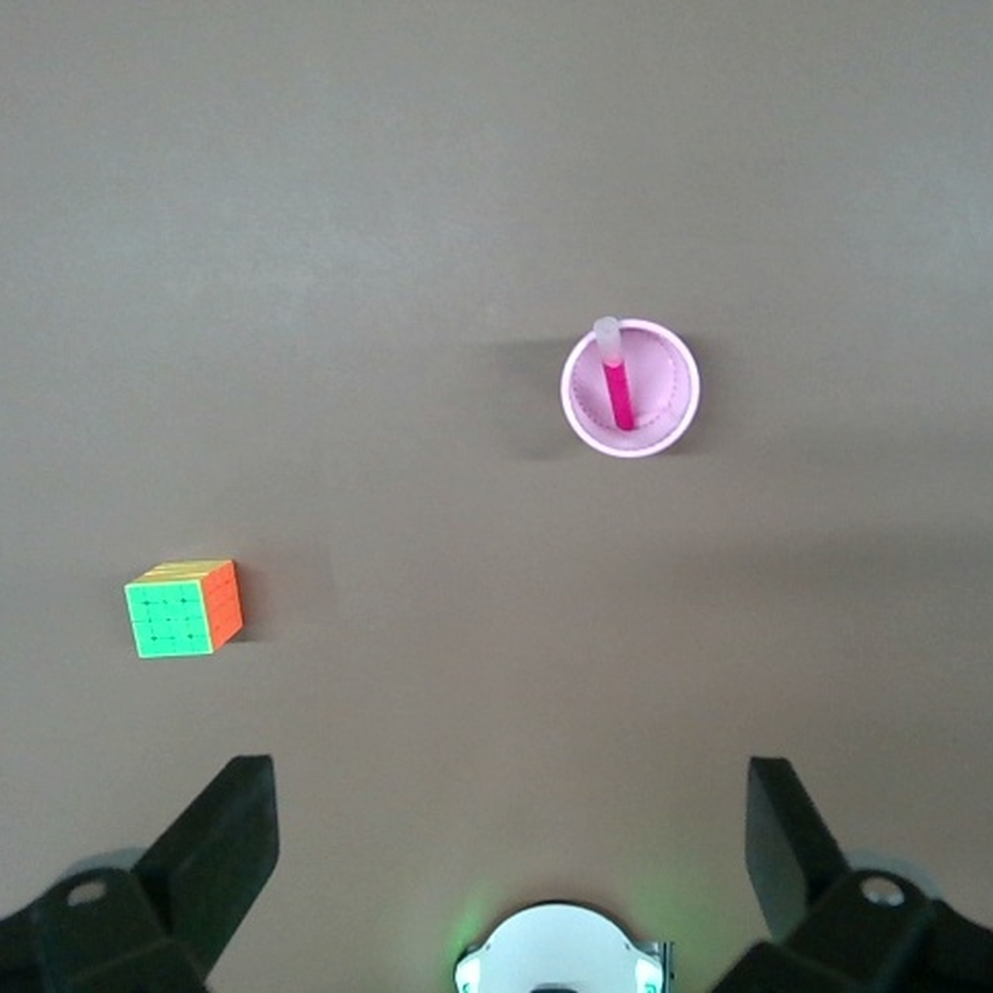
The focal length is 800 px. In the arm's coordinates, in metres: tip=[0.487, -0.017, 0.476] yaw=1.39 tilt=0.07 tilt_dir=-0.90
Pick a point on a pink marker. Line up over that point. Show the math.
Pink marker: pixel (605, 329)
Where the gripper would land: (579, 496)
Offset right in the picture ≈ 0.022 m
Offset up in the picture ≈ 0.121 m
Picture right, in the arm's axes = (cos(yaw), sin(yaw)) = (cos(1.39), sin(1.39)) = (0.180, 0.984)
Picture up, in the arm's axes = (-sin(yaw), cos(yaw)) = (-0.984, 0.180)
Move = offset right * picture right + offset up * picture up = 0.022 * (0.180, 0.984) + 0.121 * (-0.984, 0.180) = (-0.115, 0.043) m
New position = tip + move = (0.487, -0.017) + (-0.115, 0.043) = (0.372, 0.026) m
Distance to move = sqrt((-0.115)^2 + 0.043^2) = 0.123 m
Lined up to begin with (within 0.02 m)? 0.123 >= 0.02, so no
